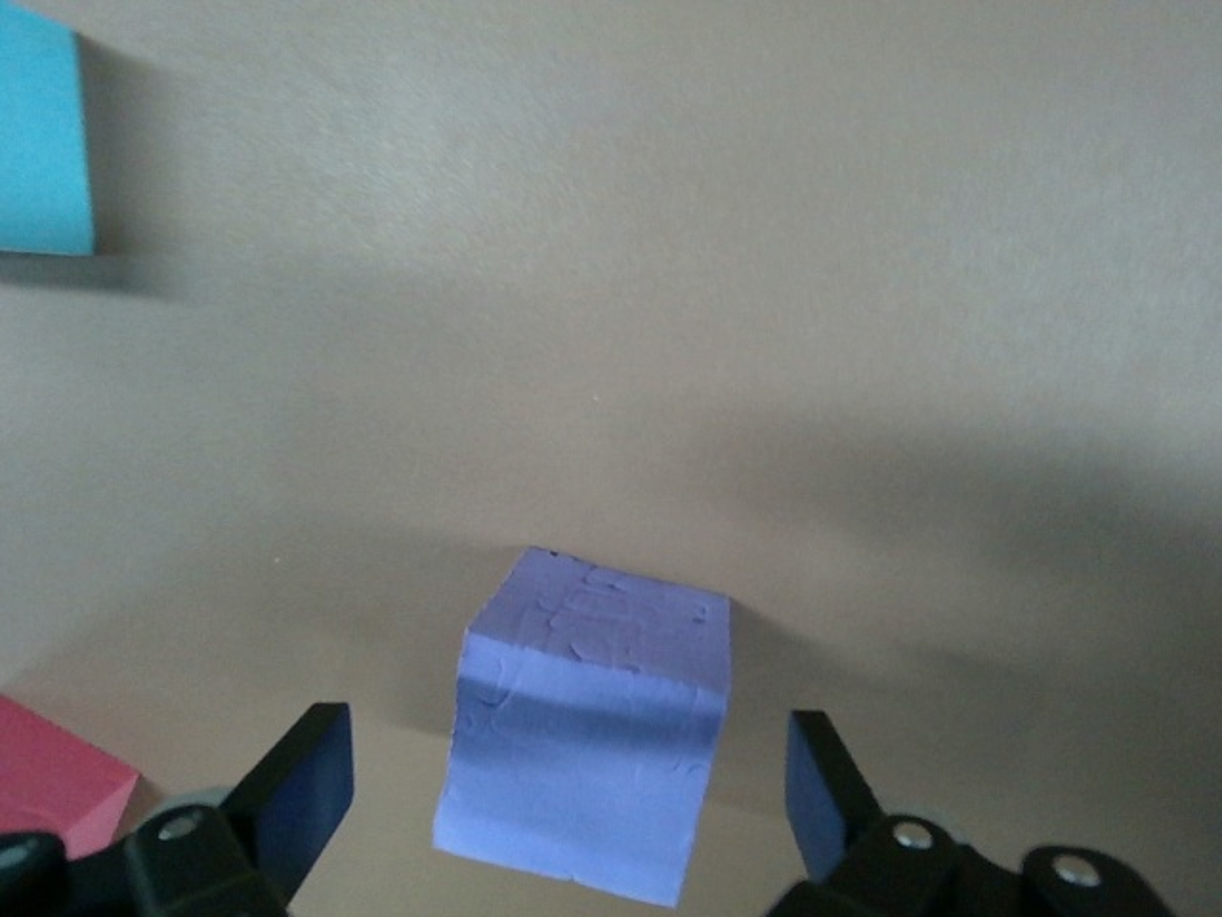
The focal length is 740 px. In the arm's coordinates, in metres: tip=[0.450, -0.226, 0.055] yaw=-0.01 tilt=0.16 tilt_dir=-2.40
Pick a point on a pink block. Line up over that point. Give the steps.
Pink block: at (65, 788)
Spot straight below the gripper: (572, 740)
Error right in the image ≈ -0.181 m
Error up in the image ≈ -0.055 m
Image right, in the arm's axes = (cos(yaw), sin(yaw)) = (cos(-0.01), sin(-0.01)) = (1.000, -0.010)
Image up, in the arm's axes = (-sin(yaw), cos(yaw)) = (0.010, 1.000)
Move = error right × image right + error up × image up = -0.181 × (1.000, -0.010) + (-0.055) × (0.010, 1.000) = (-0.182, -0.053) m
Goal = tip + move = (0.450, -0.226) + (-0.182, -0.053) = (0.268, -0.279) m
Length of the move = √((-0.182)² + (-0.053)²) = 0.190 m
Lined up before moving (within 0.02 m)? 0.190 ≥ 0.02, so no
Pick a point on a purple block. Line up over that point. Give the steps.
Purple block: at (596, 667)
Spot straight below the gripper: (572, 740)
Error right in the image ≈ 0.006 m
Error up in the image ≈ 0.017 m
Image right, in the arm's axes = (cos(yaw), sin(yaw)) = (cos(-0.01), sin(-0.01)) = (1.000, -0.010)
Image up, in the arm's axes = (-sin(yaw), cos(yaw)) = (0.010, 1.000)
Move = error right × image right + error up × image up = 0.006 × (1.000, -0.010) + 0.017 × (0.010, 1.000) = (0.006, 0.017) m
Goal = tip + move = (0.450, -0.226) + (0.006, 0.017) = (0.456, -0.209) m
Length of the move = √(0.006² + 0.017²) = 0.018 m
Lined up before moving (within 0.02 m)? 0.018 < 0.02, so yes
